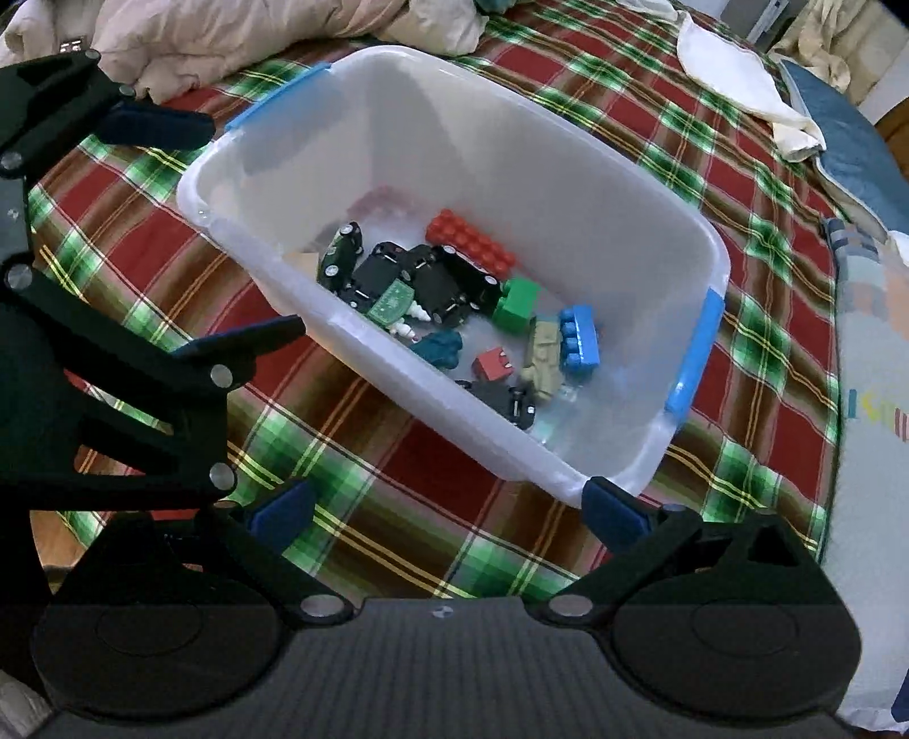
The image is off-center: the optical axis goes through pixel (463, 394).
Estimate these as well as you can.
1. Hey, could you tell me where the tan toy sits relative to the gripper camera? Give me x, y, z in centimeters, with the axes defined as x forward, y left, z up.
28.6, -6.5, 1.9
